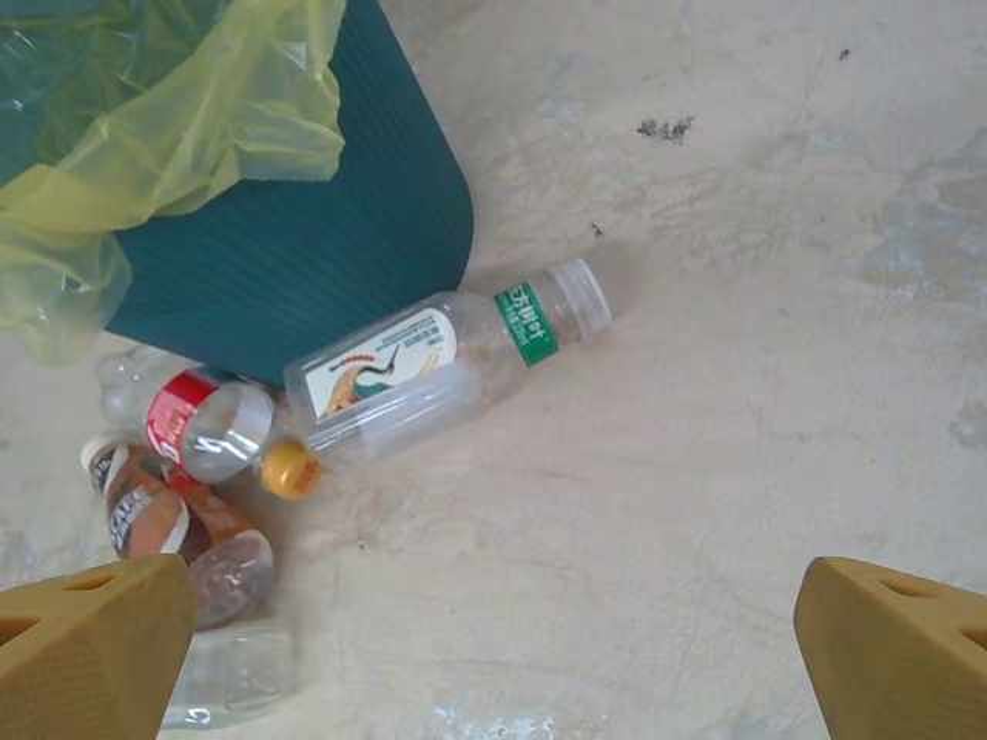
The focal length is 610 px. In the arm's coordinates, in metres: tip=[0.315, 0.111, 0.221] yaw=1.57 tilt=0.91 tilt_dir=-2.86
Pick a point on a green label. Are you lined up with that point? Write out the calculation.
Green label: at (518, 307)
Where the gripper would land, going straight down: (650, 605)
Offset right in the picture ≈ -0.045 m
Offset up in the picture ≈ 0.135 m
Picture right, in the arm's axes = (cos(yaw), sin(yaw)) = (cos(1.57), sin(1.57)) = (0.001, 1.000)
Picture up, in the arm's axes = (-sin(yaw), cos(yaw)) = (-1.000, 0.001)
Move = offset right × picture right + offset up × picture up = -0.045 × (0.001, 1.000) + 0.135 × (-1.000, 0.001) = (-0.135, -0.045) m
Goal = tip + move = (0.315, 0.111) + (-0.135, -0.045) = (0.180, 0.066) m
Length of the move = √((-0.135)² + (-0.045)²) = 0.142 m
Lined up (within 0.02 m)? 0.142 ≥ 0.02, so no
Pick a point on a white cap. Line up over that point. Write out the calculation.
White cap: at (104, 440)
Where the gripper would land, going straight down: (650, 605)
Offset right in the picture ≈ -0.330 m
Offset up in the picture ≈ 0.096 m
Picture right, in the arm's axes = (cos(yaw), sin(yaw)) = (cos(1.57), sin(1.57)) = (0.001, 1.000)
Picture up, in the arm's axes = (-sin(yaw), cos(yaw)) = (-1.000, 0.001)
Move = offset right × picture right + offset up × picture up = -0.330 × (0.001, 1.000) + 0.096 × (-1.000, 0.001) = (-0.096, -0.330) m
Goal = tip + move = (0.315, 0.111) + (-0.096, -0.330) = (0.219, -0.219) m
Length of the move = √((-0.096)² + (-0.330)²) = 0.344 m
Lined up before moving (within 0.02 m)? 0.344 ≥ 0.02, so no
